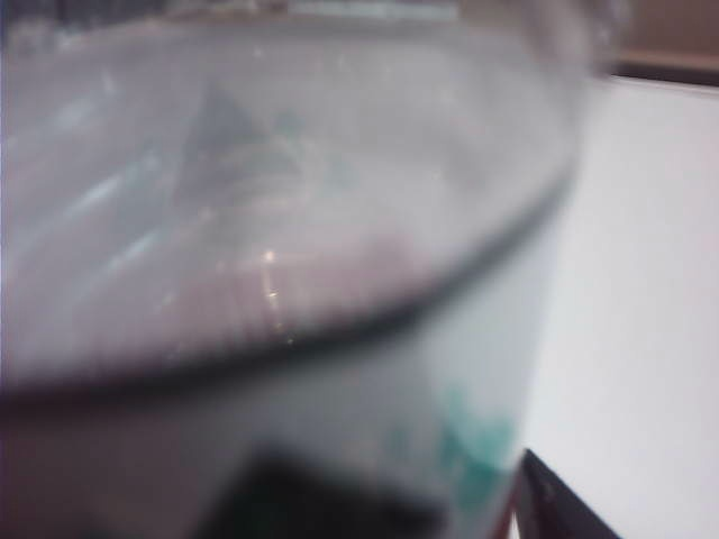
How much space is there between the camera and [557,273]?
22.2 centimetres

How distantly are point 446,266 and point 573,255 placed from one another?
56 millimetres

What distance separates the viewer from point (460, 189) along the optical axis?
0.293m

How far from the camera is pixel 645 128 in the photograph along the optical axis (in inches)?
13.01

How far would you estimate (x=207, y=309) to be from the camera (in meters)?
0.226

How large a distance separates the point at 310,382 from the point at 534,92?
1.028ft

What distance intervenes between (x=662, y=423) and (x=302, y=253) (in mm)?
167

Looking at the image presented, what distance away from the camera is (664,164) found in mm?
290

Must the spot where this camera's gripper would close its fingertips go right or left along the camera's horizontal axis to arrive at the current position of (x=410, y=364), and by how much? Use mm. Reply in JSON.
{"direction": "right", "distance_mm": 25}

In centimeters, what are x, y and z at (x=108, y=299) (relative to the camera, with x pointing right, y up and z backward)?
(-12.0, -1.5, -23.9)

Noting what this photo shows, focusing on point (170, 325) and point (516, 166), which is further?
point (516, 166)

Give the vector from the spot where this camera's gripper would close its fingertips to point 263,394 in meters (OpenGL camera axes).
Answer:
(-0.028, -0.008, -0.087)

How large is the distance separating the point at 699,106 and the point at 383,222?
0.250m

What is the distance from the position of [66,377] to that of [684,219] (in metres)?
0.279

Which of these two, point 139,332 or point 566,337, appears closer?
point 566,337

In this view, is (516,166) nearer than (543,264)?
No

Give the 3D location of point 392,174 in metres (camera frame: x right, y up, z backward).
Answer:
(0.016, 0.057, -0.314)

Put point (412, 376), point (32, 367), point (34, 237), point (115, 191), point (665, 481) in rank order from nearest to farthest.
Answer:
point (665, 481) < point (412, 376) < point (32, 367) < point (34, 237) < point (115, 191)

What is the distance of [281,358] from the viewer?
7.73 inches

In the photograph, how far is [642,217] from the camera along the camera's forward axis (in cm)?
24.9

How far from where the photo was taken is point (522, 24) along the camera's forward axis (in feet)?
1.656

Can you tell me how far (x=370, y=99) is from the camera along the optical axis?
1.307ft

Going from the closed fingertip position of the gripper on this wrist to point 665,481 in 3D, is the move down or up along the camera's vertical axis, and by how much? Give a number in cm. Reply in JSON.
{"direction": "down", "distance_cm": 2.2}

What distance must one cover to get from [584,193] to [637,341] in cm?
11.1

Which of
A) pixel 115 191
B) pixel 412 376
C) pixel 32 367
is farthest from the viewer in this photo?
pixel 115 191

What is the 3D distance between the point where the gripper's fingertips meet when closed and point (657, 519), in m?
0.098

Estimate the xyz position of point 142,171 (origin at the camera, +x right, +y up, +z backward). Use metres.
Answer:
(-0.142, 0.061, -0.326)
